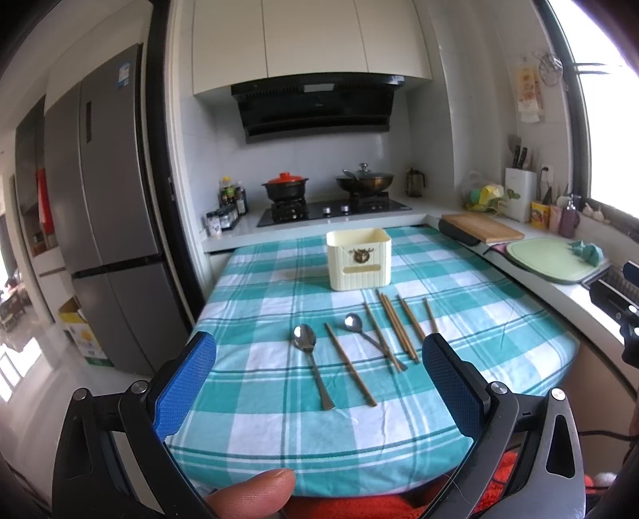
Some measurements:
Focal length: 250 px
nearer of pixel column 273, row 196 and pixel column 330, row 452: Pixel column 330, row 452.
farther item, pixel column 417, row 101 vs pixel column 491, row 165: Pixel column 417, row 101.
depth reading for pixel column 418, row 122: 50.7 inches.
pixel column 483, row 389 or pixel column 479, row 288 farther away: Pixel column 479, row 288.
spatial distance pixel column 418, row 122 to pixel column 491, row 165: 22.5 inches.
